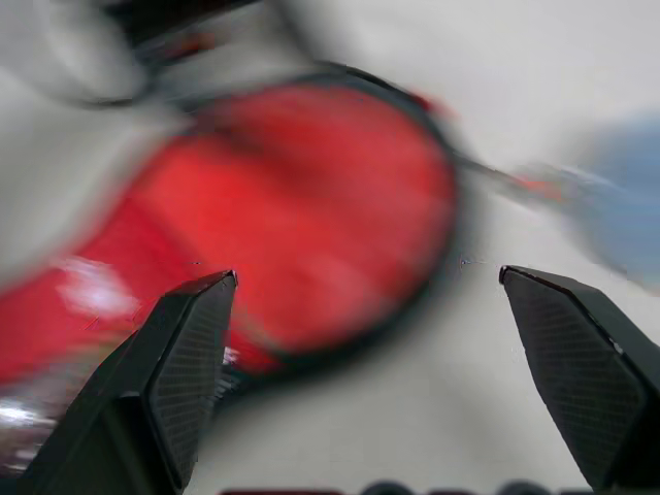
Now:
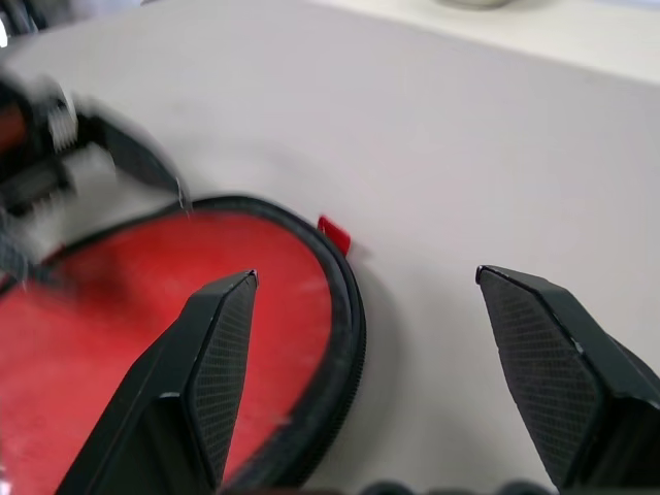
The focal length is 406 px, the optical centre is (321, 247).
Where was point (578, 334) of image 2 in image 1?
on the gripper
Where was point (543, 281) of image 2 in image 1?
on the gripper
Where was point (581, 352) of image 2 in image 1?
on the gripper
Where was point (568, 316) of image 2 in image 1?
on the gripper
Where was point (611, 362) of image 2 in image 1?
on the gripper
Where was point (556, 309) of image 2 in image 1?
on the gripper
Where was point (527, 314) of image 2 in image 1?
on the gripper
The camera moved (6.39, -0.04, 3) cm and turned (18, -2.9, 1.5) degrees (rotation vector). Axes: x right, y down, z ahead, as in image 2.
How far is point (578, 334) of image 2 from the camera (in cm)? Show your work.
Match in image 1: it moves with the camera, so can't triangulate
Depth ≈ 6.7 cm
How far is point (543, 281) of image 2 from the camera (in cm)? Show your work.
Match in image 1: it moves with the camera, so can't triangulate
Depth ≈ 8.4 cm
